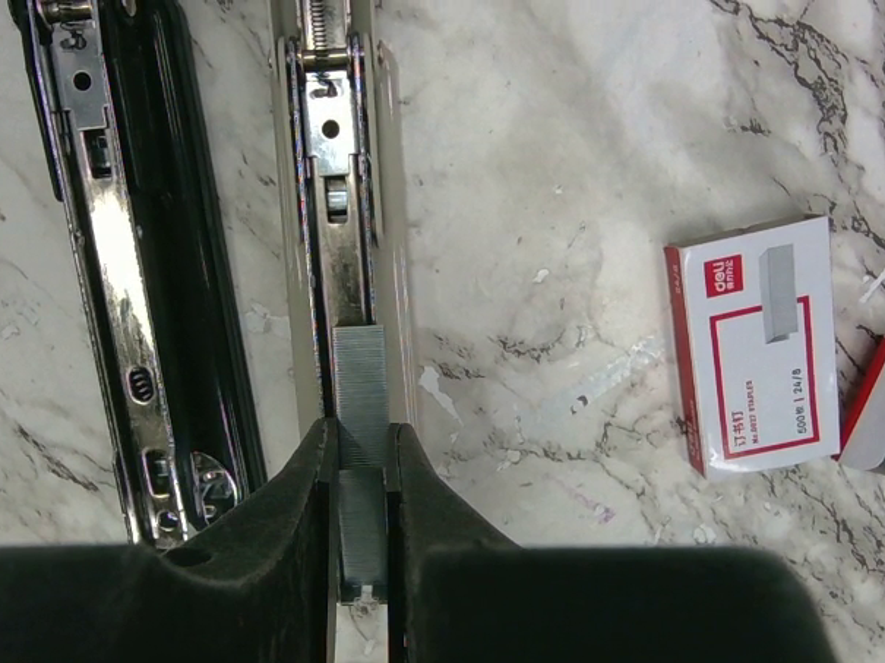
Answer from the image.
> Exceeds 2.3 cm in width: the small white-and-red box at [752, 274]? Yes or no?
Yes.
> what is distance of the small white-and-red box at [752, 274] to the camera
Roughly 167 mm from the viewpoint.
